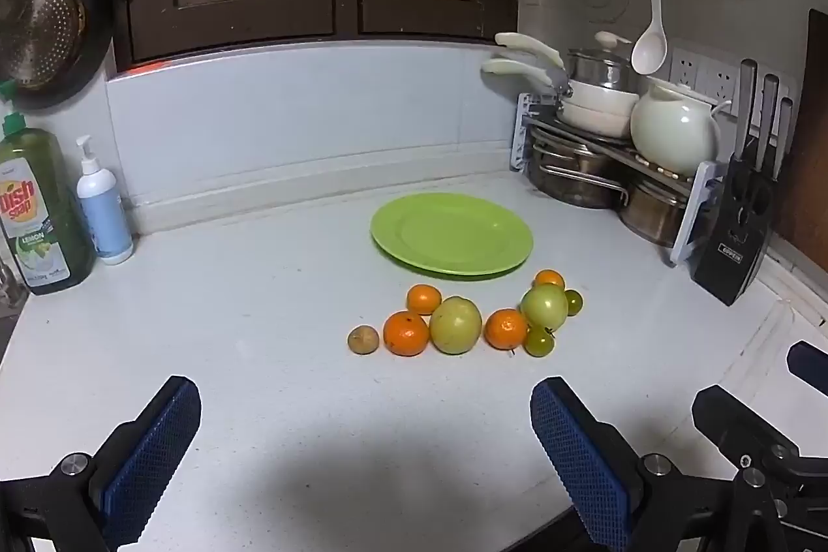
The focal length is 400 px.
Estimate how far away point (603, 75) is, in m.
0.545
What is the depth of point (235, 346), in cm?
37.6
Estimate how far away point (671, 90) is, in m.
0.400
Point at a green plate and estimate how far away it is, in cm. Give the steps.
Location: (440, 233)
Edge pixels: (370, 225), (532, 243)
Apparent size = √((532 − 370)² + (243 − 225)²) = 163 px
Physical size ≈ 22.2 cm
Depth = focal length × physical size ÷ apparent size = 400 × 22.2 ÷ 163 = 54.5 cm
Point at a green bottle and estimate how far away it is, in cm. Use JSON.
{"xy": [34, 203], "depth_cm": 37.4}
